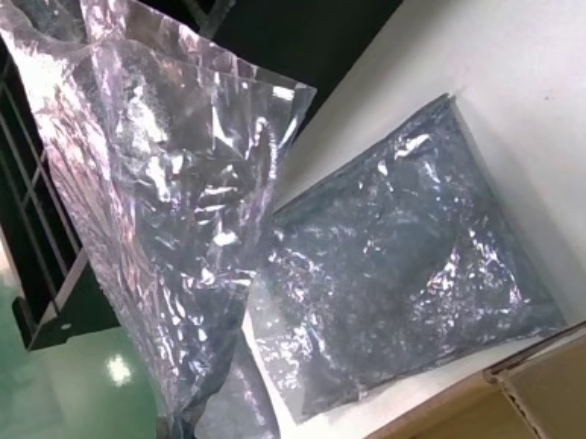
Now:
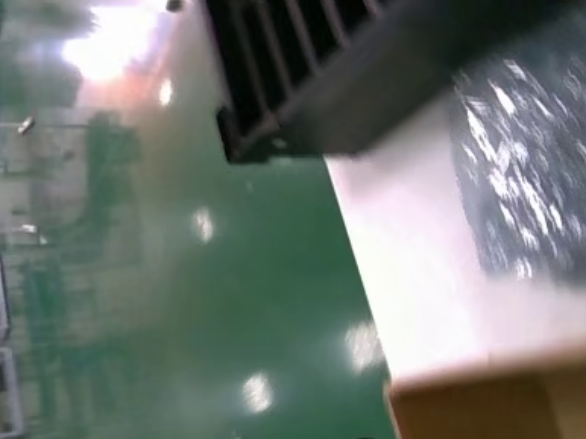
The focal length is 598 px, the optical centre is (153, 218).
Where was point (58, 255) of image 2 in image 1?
out of view
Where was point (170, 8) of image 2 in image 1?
hidden
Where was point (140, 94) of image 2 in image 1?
hidden
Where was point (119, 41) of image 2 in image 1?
out of view
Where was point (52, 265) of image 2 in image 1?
out of view
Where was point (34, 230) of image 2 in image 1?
out of view
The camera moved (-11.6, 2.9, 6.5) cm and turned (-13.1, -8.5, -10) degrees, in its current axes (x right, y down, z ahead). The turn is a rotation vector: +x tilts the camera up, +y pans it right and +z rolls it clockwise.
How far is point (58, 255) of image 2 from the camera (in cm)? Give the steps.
Match in image 1: out of view, so can't triangulate
Depth by eye ≈ 457.7 cm
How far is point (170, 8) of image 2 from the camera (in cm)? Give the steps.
Match in image 1: hidden, so can't triangulate
Depth by eye ≈ 272.3 cm
